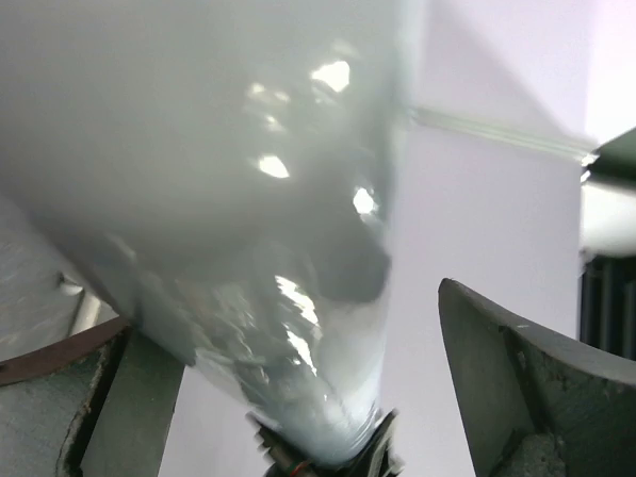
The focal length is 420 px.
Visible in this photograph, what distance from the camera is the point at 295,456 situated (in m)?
0.331

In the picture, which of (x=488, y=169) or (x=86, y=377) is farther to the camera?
(x=488, y=169)

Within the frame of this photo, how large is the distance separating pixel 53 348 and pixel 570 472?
0.104m

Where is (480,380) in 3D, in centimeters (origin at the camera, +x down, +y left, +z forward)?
(3.8, -4.3, 11.0)

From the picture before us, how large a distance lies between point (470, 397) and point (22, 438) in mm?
105

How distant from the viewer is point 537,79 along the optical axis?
763 mm

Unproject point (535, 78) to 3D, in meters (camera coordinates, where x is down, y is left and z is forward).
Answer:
(-0.296, -0.401, 0.760)

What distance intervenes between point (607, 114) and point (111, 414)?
3.286ft

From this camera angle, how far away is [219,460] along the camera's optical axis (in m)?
0.723

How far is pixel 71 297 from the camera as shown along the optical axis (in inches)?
22.46

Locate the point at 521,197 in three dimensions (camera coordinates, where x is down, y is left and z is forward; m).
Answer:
(-0.086, -0.427, 0.869)

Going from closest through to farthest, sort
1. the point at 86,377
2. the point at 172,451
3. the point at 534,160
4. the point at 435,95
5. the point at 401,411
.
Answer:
1. the point at 86,377
2. the point at 172,451
3. the point at 401,411
4. the point at 435,95
5. the point at 534,160

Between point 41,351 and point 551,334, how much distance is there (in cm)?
11.2

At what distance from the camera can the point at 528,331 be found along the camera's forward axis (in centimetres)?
9.7

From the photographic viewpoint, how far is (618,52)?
677 millimetres

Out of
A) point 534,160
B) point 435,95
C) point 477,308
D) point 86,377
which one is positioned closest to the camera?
point 86,377

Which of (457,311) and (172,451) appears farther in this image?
(172,451)

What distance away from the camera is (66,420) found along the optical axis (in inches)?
2.94

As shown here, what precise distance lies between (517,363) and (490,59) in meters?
0.775

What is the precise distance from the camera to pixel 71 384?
0.251 ft

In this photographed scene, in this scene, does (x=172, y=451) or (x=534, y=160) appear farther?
(x=534, y=160)

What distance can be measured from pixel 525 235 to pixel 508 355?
85.5cm

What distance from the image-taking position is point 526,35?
678 mm
